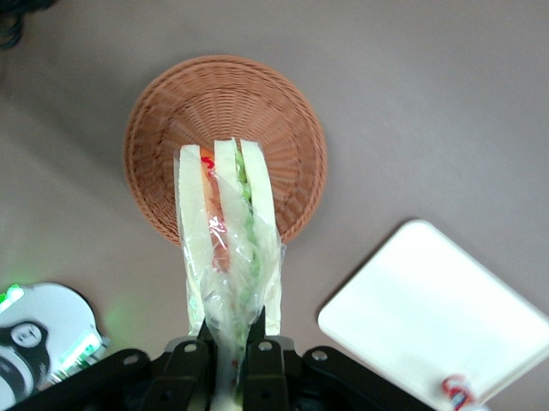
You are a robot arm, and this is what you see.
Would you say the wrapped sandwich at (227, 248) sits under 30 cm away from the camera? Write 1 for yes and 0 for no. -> 1
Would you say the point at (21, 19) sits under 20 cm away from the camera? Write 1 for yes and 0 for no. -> 0
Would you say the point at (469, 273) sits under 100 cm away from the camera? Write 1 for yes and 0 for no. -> 1
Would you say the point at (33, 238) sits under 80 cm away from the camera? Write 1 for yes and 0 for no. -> 1
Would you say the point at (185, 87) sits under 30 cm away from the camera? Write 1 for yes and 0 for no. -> 0
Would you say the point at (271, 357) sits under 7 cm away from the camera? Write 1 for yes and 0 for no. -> 0
